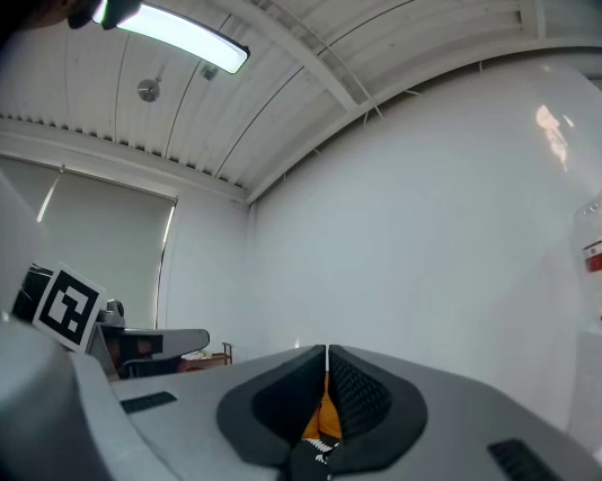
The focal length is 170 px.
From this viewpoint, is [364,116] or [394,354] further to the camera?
[364,116]

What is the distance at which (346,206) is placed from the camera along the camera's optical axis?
51.32 inches

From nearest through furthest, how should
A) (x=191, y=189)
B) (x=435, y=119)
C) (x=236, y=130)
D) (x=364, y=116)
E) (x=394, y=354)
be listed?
(x=394, y=354) < (x=435, y=119) < (x=364, y=116) < (x=236, y=130) < (x=191, y=189)

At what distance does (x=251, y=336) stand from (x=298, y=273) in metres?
1.107

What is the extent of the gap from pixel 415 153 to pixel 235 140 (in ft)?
5.959

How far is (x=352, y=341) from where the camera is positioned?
3.187 feet

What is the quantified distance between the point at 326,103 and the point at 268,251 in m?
1.668

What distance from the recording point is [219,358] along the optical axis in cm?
154.3

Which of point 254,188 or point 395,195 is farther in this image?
point 254,188

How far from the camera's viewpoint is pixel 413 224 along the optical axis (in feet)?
2.894

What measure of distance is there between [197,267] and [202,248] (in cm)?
24.4

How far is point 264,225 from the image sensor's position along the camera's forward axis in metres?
2.231

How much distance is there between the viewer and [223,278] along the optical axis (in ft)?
6.734

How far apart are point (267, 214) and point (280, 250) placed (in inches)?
25.19

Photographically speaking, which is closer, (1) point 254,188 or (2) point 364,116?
(2) point 364,116

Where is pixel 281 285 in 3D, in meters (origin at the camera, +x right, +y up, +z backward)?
(-0.203, -0.448, -1.665)

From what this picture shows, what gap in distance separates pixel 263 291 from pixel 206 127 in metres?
1.914

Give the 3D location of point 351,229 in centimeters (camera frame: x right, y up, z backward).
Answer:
(36.8, 8.7, -121.7)

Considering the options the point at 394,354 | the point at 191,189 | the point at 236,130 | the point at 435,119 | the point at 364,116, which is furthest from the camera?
the point at 191,189

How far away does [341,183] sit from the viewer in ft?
4.647

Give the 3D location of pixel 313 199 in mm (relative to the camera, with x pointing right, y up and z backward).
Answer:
(120, 392, -1622)

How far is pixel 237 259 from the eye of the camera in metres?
2.247

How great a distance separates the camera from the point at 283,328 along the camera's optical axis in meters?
1.496
